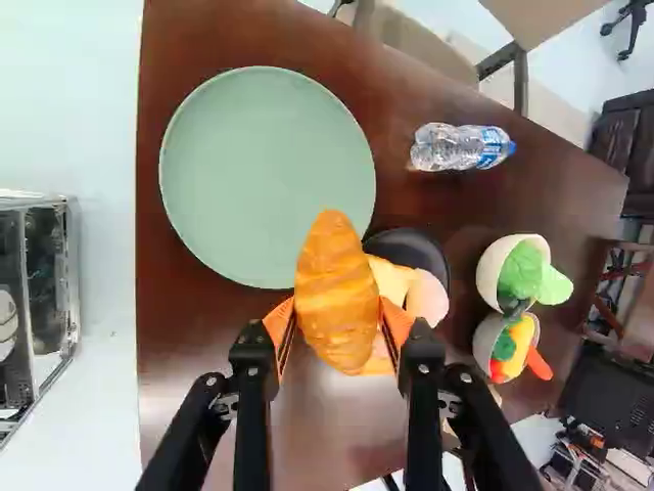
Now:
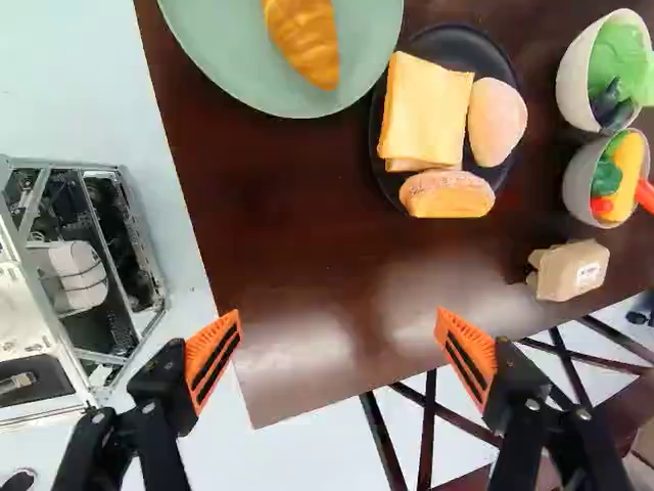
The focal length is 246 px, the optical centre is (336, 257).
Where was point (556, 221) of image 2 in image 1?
[466, 363]
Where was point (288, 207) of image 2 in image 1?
hidden
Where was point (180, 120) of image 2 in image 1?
[156, 276]
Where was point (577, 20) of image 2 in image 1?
[502, 224]
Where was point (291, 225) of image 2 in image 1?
hidden
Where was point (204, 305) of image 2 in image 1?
[122, 354]
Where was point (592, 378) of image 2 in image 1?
hidden
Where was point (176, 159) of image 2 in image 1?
[141, 307]
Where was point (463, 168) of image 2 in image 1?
hidden
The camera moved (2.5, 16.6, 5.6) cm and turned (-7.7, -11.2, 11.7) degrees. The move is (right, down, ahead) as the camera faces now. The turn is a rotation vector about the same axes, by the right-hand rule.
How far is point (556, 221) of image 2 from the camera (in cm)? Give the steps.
In image 1: (466, 363)
Lens distortion: small
With the camera's turn undone = (466, 363) rotated by (7.7, 11.2, -11.7) degrees = (546, 302)
Parallax in y = 302 − 221 = 81 px
Pixels from centre = 302 − 257 = 45 px
Depth = (focal length × move down − pixels from centre × move ahead) / parallax = (246 × 16.6 − 45 × 5.6) / 81 = (4083.6 − 252) / 81 = 3831.6 / 81 = 47.3 cm
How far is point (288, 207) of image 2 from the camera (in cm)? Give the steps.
In image 1: hidden, so can't triangulate
Depth ≈ 32.1 cm
